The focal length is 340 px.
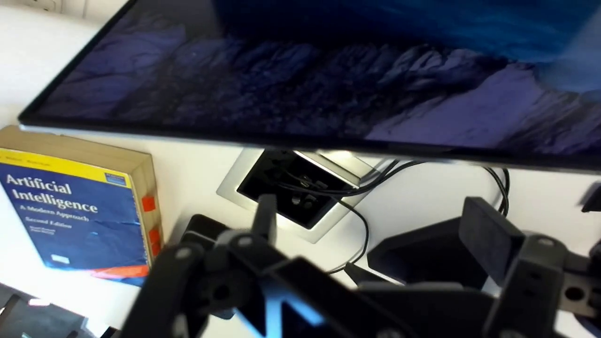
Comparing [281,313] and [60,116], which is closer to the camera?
[281,313]

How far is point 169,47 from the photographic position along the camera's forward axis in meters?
0.17

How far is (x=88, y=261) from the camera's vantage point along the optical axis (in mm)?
526

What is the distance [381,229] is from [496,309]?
15.76 inches

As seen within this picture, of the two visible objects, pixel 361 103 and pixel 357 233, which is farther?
pixel 357 233

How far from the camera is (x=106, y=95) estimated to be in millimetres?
151

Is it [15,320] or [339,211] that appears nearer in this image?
[339,211]

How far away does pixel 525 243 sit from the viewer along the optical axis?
4.55 inches

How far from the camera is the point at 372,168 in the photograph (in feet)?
1.34

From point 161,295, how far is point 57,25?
1.189ft

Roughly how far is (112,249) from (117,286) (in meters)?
0.18

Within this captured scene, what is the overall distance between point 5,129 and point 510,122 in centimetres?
53.6

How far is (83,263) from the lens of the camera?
1.743 feet

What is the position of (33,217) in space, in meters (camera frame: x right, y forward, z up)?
(-0.373, 0.476, -0.065)

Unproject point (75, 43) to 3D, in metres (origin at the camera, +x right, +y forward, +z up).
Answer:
(-0.228, 0.347, 0.128)

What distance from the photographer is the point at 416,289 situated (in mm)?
96

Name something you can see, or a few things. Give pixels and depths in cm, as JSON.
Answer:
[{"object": "table socket box", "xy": [300, 196], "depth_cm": 45.2}, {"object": "blue book", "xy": [75, 207], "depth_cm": 45.3}, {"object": "monitor", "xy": [328, 93], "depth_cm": 15.3}]

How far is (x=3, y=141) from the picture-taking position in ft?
1.35
